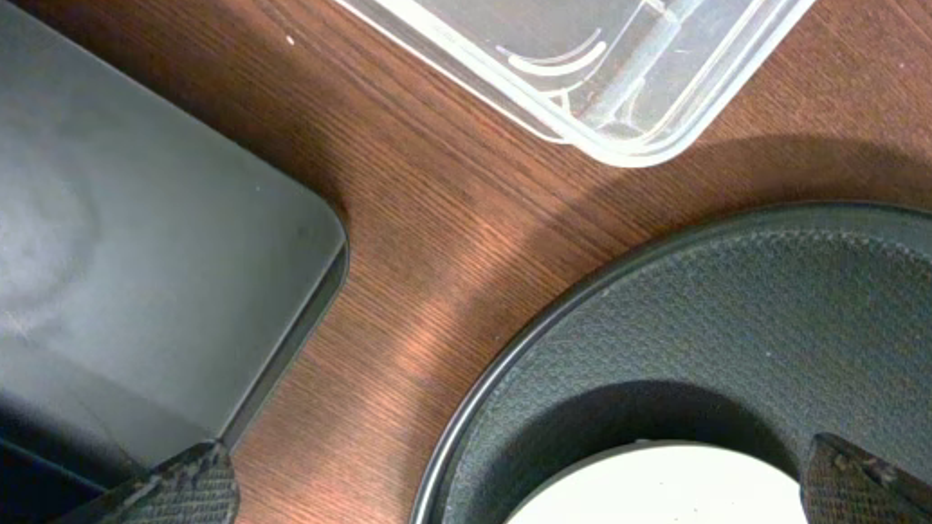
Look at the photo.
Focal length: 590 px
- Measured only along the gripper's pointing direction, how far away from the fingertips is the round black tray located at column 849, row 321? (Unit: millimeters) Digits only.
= 164
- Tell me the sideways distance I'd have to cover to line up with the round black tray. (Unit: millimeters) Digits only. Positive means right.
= 154
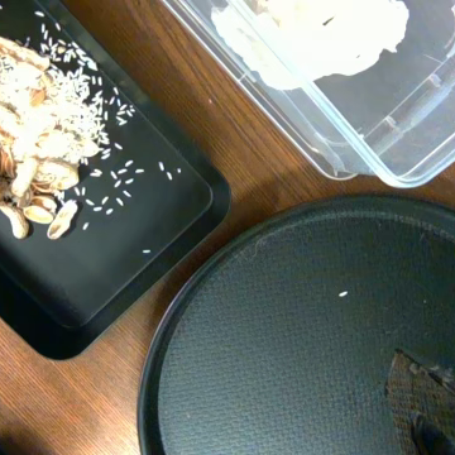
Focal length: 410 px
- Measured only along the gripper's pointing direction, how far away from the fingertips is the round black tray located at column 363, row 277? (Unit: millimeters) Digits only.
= 219
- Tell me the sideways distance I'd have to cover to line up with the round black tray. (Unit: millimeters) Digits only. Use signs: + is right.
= 143
